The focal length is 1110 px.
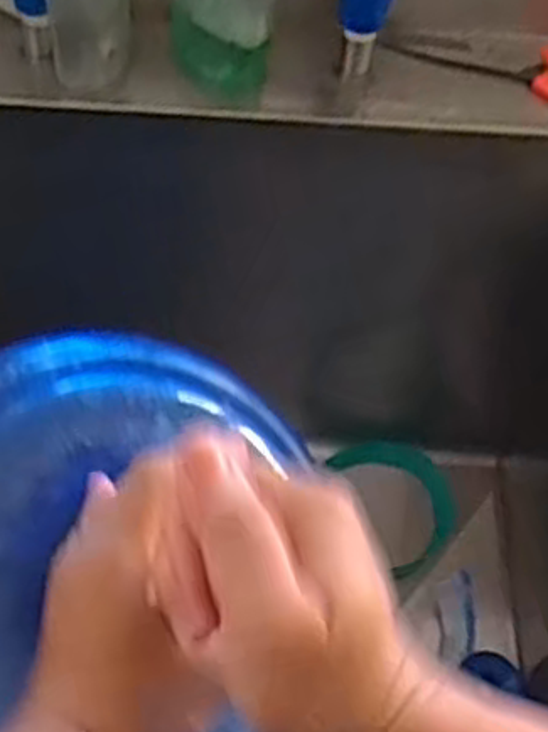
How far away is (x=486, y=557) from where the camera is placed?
1.005 m

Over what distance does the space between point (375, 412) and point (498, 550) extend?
0.179 meters

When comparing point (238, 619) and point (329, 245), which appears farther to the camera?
point (329, 245)

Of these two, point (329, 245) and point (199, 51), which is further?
point (329, 245)

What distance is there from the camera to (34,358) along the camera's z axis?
549mm

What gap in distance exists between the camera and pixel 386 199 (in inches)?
39.78

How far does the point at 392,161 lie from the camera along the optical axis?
39.13 inches

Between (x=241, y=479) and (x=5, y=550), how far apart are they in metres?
0.207

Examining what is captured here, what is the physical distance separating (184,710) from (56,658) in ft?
0.181

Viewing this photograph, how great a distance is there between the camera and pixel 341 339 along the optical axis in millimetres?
1059

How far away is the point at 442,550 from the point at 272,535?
2.352 ft

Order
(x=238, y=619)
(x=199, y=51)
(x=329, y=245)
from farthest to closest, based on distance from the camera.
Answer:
(x=329, y=245) → (x=199, y=51) → (x=238, y=619)

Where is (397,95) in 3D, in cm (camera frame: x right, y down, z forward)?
(8.0, -17.6, 77.8)

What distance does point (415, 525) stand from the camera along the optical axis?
40.39 inches

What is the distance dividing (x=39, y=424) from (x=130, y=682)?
164 millimetres

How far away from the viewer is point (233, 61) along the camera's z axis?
0.735 meters

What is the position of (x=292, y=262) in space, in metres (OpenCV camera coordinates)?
(0.016, -0.090, 1.026)

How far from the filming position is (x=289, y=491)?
1.107 ft

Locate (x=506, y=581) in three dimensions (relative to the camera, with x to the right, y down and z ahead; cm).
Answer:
(20.6, 19.2, 98.1)

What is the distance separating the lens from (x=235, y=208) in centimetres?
99.1

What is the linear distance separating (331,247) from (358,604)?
28.44 inches

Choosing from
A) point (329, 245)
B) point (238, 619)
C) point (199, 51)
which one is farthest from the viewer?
point (329, 245)
